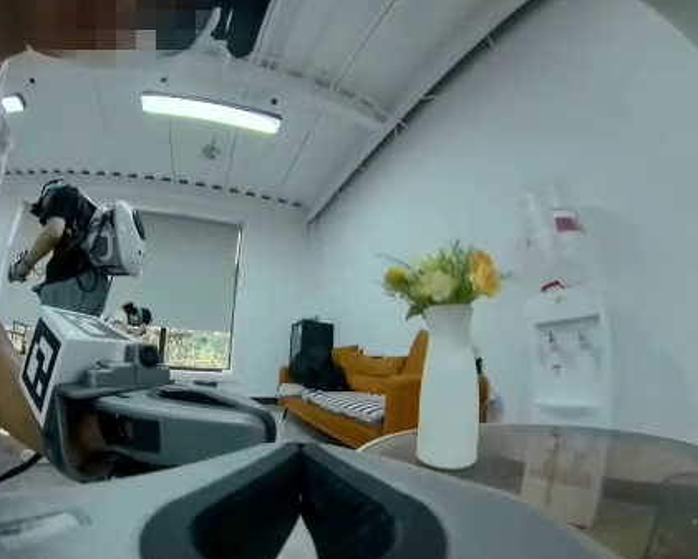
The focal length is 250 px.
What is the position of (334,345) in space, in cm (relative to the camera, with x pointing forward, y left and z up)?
(280.0, 16.0, -75.8)

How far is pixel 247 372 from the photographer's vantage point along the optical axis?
285.8 cm

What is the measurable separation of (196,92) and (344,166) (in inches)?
69.31

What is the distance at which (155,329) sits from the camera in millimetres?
2532

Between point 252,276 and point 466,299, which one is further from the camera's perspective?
point 252,276

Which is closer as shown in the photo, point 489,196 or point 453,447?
point 453,447

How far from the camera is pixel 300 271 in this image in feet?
11.86

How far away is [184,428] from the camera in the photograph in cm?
9.8

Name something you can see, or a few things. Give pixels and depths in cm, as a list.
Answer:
- white vase (446, 390): 34.5 cm

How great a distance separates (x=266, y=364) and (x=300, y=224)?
2.15 m

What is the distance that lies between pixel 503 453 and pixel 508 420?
1.05m

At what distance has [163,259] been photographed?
2.79 m

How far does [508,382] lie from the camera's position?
1175mm

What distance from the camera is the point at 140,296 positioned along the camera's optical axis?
99.83 inches

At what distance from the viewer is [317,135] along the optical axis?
8.456 feet

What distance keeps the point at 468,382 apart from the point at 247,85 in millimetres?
2662

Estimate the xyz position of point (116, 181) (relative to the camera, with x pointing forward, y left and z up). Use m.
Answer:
(2.465, 3.031, 1.469)

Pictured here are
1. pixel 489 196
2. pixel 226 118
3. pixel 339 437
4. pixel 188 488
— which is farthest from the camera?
pixel 226 118
